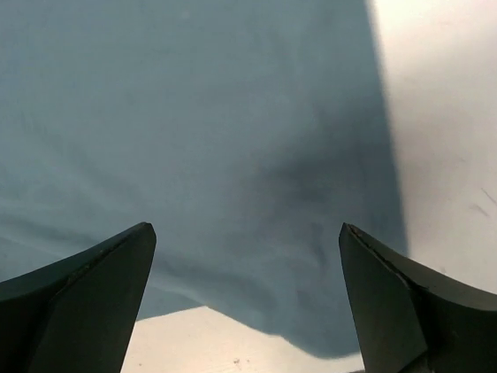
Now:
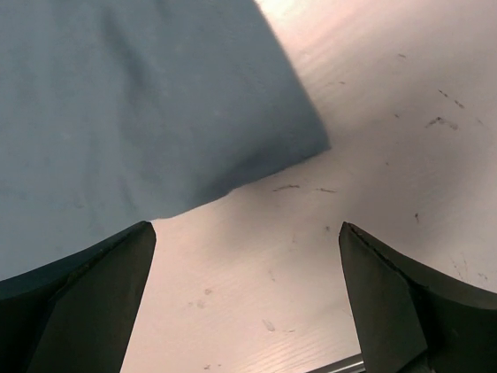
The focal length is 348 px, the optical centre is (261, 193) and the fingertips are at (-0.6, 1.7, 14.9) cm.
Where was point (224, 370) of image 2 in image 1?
[250, 366]
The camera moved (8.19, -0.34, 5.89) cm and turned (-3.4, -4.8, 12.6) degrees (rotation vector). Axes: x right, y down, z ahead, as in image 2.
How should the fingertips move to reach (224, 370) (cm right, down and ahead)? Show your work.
Match in image 1: (250, 366)
Lens distortion: small
Corrected for the turn = (250, 366) rotated by (3.4, 4.8, -12.6) degrees = (314, 337)
Disparity in x = 314 - 224 = 90 px
Pixels from centre = 314 - 261 = 53 px
Depth = (focal length * move right - pixels from centre * move ahead) / disparity = (348 * 8.19 - 53 * 5.89) / 90 = (2850.12 - 312.17) / 90 = 2537.95 / 90 = 28.2 cm
Right of the camera: about -3.0 cm
Down from the camera: about 14.5 cm
From the fingertips = (right, down, depth) - fingertips = (-3.0, 14.5, 28.2) - (-0.6, 1.7, 14.9) = (-2.4, 12.8, 13.3) cm
Between the fingers? no
